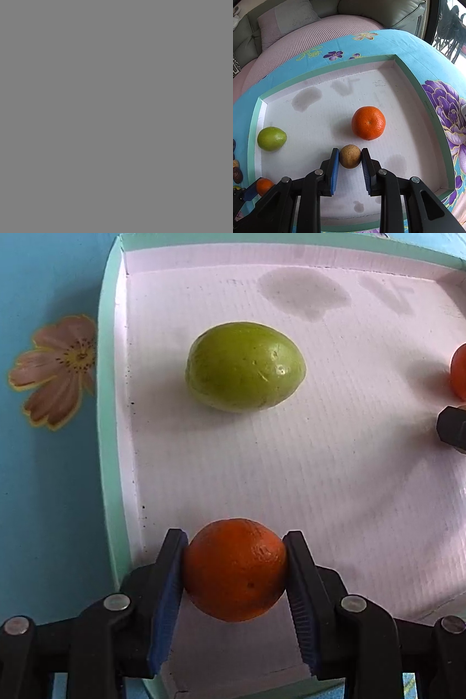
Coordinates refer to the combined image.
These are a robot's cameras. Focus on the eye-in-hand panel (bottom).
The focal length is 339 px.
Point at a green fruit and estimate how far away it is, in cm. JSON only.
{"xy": [245, 374], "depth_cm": 12.6}
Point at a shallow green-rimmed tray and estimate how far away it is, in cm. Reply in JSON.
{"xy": [109, 371], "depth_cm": 13.4}
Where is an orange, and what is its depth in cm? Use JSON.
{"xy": [234, 570], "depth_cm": 9.5}
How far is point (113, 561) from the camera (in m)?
0.10
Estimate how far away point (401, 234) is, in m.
0.26
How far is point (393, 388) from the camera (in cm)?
17.3
